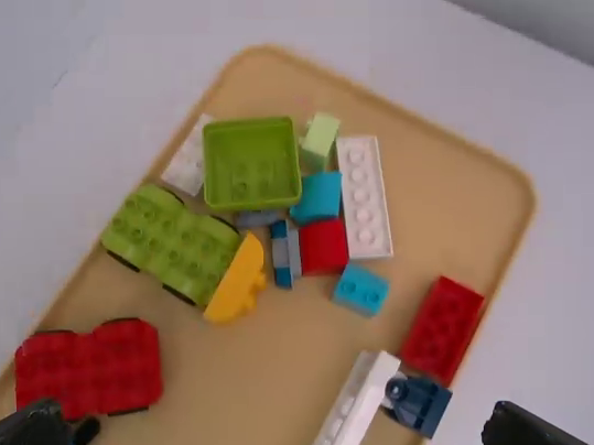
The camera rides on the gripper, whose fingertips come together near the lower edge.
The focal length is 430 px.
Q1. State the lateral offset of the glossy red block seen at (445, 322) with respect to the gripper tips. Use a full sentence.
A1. To line the gripper up with the glossy red block seen at (445, 322), it needs to move 4.5 inches right.

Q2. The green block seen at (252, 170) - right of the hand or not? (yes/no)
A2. no

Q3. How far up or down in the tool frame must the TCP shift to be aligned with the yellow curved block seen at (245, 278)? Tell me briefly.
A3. It's 2.3 inches down in the gripper's frame.

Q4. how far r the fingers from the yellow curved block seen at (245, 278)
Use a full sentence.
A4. The gap from the gripper tips to the yellow curved block seen at (245, 278) is around 7.6 inches.

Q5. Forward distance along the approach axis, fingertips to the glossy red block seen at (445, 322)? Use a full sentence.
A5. Depth-wise, along the approach, the glossy red block seen at (445, 322) lies in front of the fingers by 6.7 inches.

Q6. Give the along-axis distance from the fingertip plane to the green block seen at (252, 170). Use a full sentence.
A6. Measured along the approach axis, the fingertips are short of the green block seen at (252, 170) by 9.6 inches.

